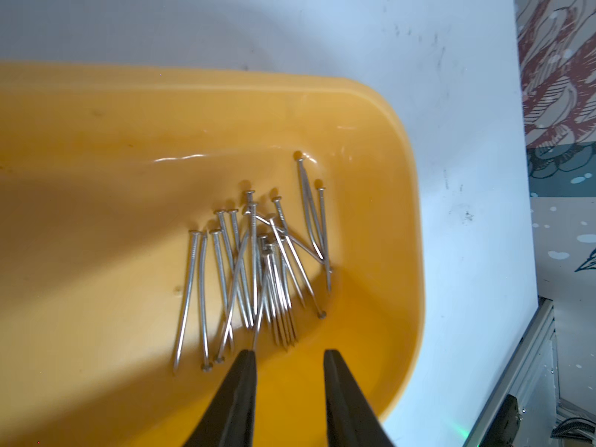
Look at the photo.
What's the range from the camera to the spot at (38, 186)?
I'd say 10.2 centimeters.
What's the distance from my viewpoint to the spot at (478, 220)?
Close to 32.7 centimeters.
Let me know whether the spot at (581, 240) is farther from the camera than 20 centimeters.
yep
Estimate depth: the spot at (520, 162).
Maybe 38.2 centimeters.
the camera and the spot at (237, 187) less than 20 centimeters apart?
yep
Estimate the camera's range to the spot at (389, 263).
Looks like 15.7 centimeters.
